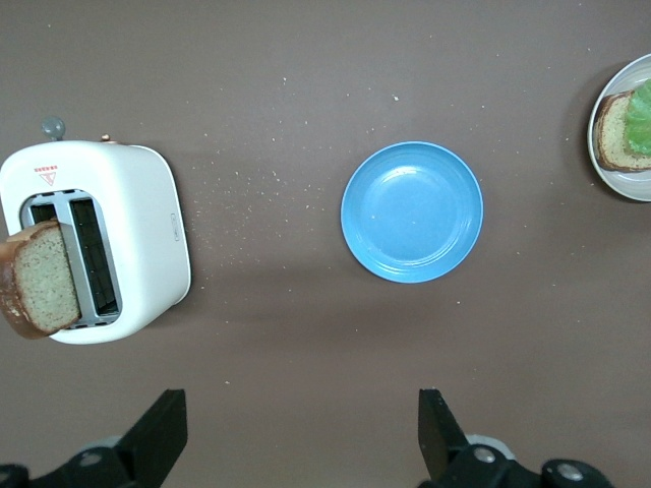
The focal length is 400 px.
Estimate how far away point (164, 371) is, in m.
0.615
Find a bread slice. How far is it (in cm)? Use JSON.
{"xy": [39, 305], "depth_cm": 37.3}
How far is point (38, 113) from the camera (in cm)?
54.4
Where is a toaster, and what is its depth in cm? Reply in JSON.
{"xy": [109, 192], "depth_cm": 40.7}
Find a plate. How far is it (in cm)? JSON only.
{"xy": [412, 203], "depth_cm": 56.3}
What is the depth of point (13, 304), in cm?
35.0
